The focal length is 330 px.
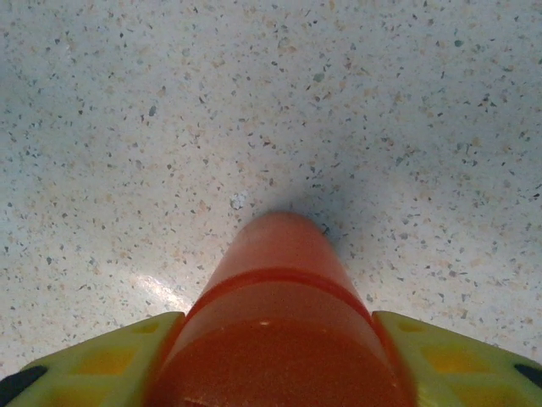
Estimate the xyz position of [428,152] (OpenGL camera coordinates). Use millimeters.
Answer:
(73, 25, -153)

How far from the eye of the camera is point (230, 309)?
0.212 ft

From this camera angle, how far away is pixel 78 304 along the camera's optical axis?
189 millimetres

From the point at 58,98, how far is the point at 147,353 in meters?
0.166

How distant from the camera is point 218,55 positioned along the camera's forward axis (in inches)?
6.40

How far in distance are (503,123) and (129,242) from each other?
0.633 feet

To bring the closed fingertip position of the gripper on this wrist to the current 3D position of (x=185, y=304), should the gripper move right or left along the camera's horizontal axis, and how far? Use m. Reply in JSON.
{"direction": "left", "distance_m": 0.048}

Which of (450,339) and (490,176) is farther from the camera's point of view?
(490,176)

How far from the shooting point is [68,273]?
0.188 metres

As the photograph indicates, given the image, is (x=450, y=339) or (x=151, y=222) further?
(x=151, y=222)

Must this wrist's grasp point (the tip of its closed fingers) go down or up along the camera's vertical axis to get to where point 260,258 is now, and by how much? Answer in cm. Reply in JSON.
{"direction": "up", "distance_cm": 2.1}

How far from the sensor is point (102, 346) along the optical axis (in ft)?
0.234

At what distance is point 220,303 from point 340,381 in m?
0.027

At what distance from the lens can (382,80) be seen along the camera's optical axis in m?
0.153

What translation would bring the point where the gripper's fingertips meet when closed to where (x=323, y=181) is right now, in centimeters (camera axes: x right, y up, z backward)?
(2.4, 4.7, -6.9)

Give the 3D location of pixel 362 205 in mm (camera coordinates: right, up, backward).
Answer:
(44, 1, -160)

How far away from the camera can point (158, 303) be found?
0.181m

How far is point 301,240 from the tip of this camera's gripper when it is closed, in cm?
3.0

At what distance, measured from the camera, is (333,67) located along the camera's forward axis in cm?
15.6

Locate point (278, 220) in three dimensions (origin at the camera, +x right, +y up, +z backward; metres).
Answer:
(0.003, -0.006, -0.142)

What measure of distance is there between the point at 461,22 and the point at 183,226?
163 mm

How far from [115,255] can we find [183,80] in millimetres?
101

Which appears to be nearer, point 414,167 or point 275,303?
point 275,303

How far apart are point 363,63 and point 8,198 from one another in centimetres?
20.7

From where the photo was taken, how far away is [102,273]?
0.605ft
